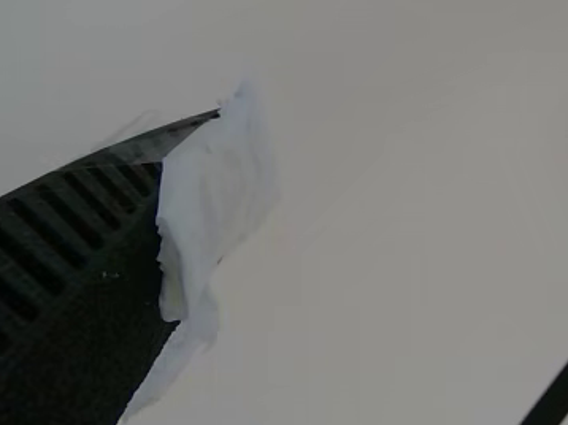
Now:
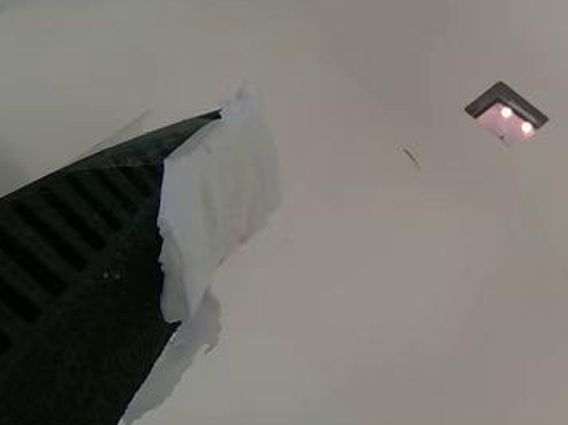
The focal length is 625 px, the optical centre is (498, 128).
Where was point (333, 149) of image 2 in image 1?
out of view
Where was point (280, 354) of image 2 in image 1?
out of view
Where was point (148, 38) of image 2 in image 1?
out of view
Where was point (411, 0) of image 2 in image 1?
out of view
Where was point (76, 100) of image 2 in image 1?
out of view
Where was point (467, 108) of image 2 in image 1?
out of view
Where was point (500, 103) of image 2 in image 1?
out of view
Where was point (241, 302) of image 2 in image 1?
out of view
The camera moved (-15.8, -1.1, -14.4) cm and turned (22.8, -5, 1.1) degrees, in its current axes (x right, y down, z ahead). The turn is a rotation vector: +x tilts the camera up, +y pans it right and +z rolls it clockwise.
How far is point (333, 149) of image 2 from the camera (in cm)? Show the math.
In image 1: out of view, so can't triangulate
Depth ≈ 53.4 cm
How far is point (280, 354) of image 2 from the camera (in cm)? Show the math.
In image 1: out of view, so can't triangulate
Depth ≈ 43.5 cm
